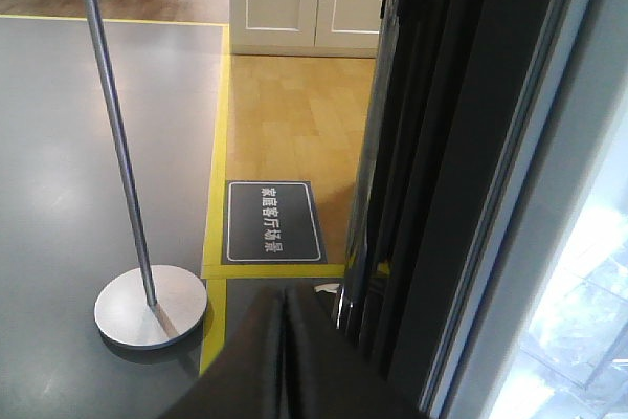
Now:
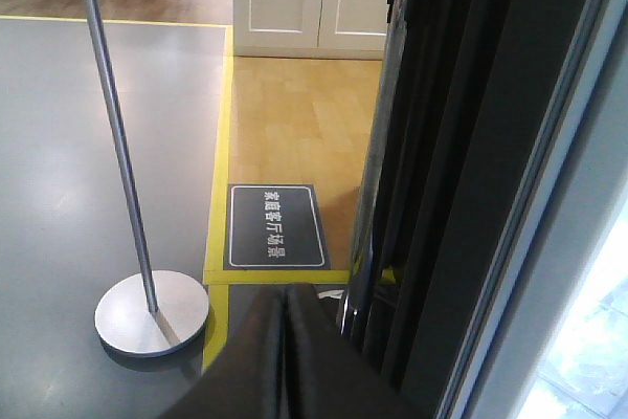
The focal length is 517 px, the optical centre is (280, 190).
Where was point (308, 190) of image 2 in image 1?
[305, 186]
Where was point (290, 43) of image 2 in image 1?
[287, 41]
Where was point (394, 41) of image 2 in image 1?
[387, 36]
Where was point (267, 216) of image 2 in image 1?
[264, 212]
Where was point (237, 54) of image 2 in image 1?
[234, 53]
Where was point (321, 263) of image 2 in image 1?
[318, 257]
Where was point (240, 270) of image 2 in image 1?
[237, 265]
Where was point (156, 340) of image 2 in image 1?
[155, 333]
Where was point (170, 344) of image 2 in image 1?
[168, 336]
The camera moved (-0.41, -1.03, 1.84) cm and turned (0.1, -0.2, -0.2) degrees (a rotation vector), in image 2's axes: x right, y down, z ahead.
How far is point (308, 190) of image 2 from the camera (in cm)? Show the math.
Same point in image 1: (305, 186)
Lens distortion: small
With the camera's turn undone = (305, 186) rotated by (-0.1, 0.2, 0.2) degrees = (307, 187)
Shift in y = 187 - 190 = -3 px, too small to triangulate
Depth: about 181.6 cm
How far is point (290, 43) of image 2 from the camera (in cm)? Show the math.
Same point in image 1: (287, 41)
Lens distortion: small
With the camera's turn undone = (287, 41) rotated by (-0.1, 0.2, 0.2) degrees = (289, 42)
Shift in x = 289 - 290 = -1 px, too small to triangulate
Depth: about 297.6 cm
